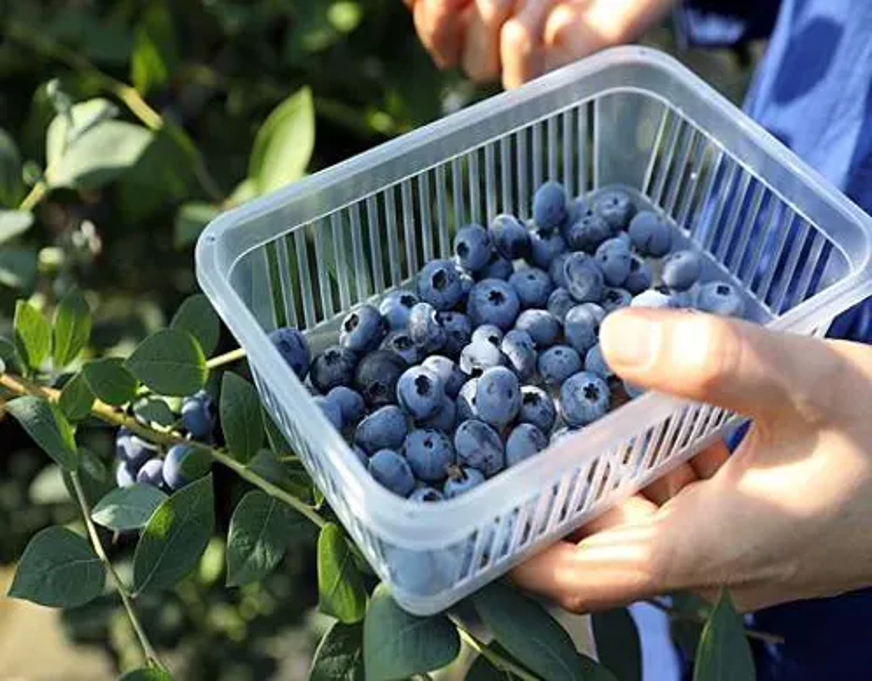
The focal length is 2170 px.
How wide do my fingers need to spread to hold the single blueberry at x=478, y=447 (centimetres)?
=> Around 1.6 centimetres across.
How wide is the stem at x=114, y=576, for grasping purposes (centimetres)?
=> 0.2 centimetres or so.
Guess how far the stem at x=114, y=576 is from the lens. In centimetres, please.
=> Close to 57.4 centimetres.
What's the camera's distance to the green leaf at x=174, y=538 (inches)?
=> 22.2 inches.
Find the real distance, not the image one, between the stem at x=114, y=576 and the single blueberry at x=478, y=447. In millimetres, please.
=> 103 millimetres or so.
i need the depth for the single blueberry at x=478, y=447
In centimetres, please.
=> Roughly 58.0 centimetres from the viewpoint.
